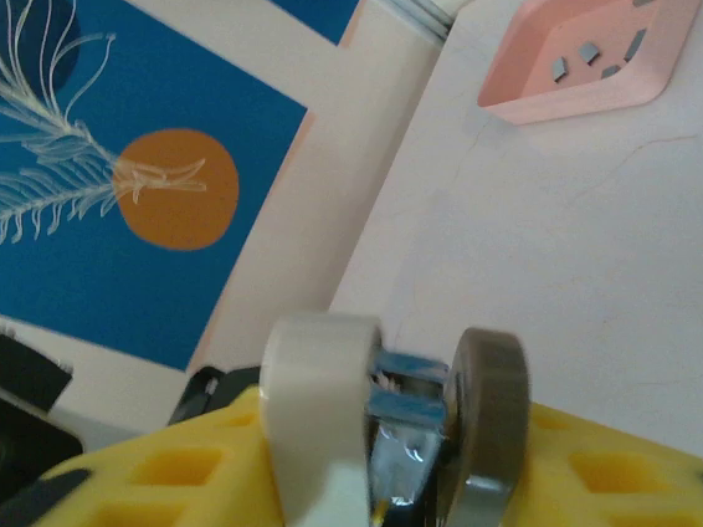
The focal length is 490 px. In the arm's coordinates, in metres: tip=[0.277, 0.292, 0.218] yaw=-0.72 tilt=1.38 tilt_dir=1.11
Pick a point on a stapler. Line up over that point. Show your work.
Stapler: pixel (395, 433)
Going straight down, the gripper lands: right of the image
Offset right in the image ≈ 0.012 m (measured parallel to the ground, though from here the point appears left of the landing spot)
Offset up in the image ≈ -0.009 m
Image right, in the arm's axes = (cos(yaw), sin(yaw)) = (cos(-0.72), sin(-0.72)) = (0.752, -0.659)
Image up, in the arm's axes = (-sin(yaw), cos(yaw)) = (0.659, 0.752)
Move = offset right * image right + offset up * image up = 0.012 * (0.752, -0.659) + (-0.009) * (0.659, 0.752) = (0.003, -0.015) m
Goal = tip + move = (0.277, 0.292) + (0.003, -0.015) = (0.280, 0.277) m
Distance to move = sqrt(0.003^2 + (-0.015)^2) = 0.015 m
Lined up already (within 0.02 m)? 0.015 < 0.02, so yes
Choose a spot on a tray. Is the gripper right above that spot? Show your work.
Tray: pixel (575, 101)
Going straight down, the gripper lands: right of the image
Offset right in the image ≈ 0.005 m (measured parallel to the ground, though from here the point appears left of the landing spot)
Offset up in the image ≈ 0.308 m
Image right, in the arm's axes = (cos(yaw), sin(yaw)) = (cos(-0.72), sin(-0.72)) = (0.752, -0.659)
Image up, in the arm's axes = (-sin(yaw), cos(yaw)) = (0.659, 0.752)
Move = offset right * image right + offset up * image up = 0.005 * (0.752, -0.659) + 0.308 * (0.659, 0.752) = (0.207, 0.228) m
Goal = tip + move = (0.277, 0.292) + (0.207, 0.228) = (0.484, 0.520) m
Distance to move = sqrt(0.207^2 + 0.228^2) = 0.308 m
Lined up (within 0.02 m)? 0.308 >= 0.02, so no
